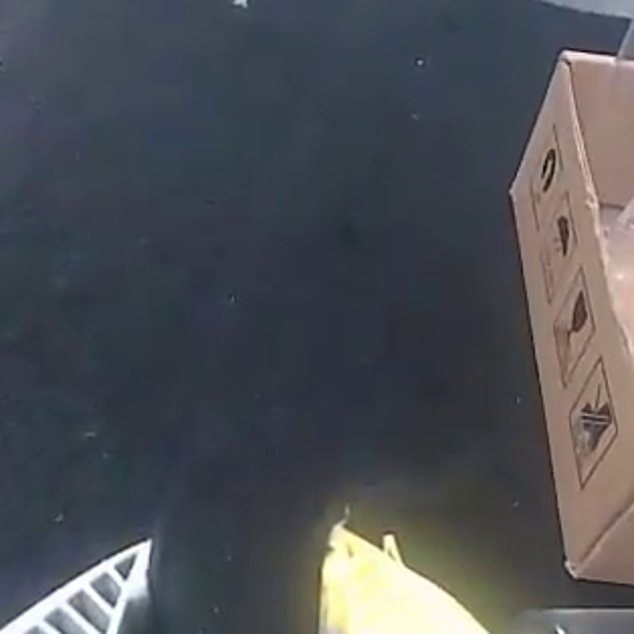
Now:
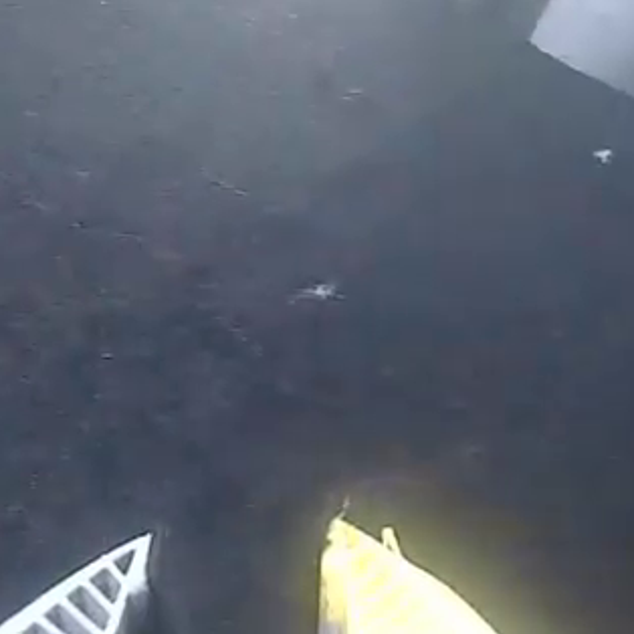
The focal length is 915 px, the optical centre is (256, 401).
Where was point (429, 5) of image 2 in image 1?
out of view
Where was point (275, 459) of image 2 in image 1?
out of view
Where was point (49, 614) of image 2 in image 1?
on the gripper
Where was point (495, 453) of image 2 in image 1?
[187, 329]
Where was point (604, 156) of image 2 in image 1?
[243, 2]
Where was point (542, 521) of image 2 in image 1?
[244, 380]
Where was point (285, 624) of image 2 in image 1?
[0, 568]
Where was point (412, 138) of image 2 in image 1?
[42, 36]
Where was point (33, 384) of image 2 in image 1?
out of view
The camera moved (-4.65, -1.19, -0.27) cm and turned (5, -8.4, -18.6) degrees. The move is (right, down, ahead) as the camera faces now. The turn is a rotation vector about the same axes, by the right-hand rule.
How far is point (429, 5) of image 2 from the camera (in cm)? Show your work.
In image 1: out of view, so can't triangulate
Estimated depth ~ 42.0 cm
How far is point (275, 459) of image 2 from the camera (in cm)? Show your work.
In image 1: out of view, so can't triangulate
Estimated depth ~ 24.4 cm
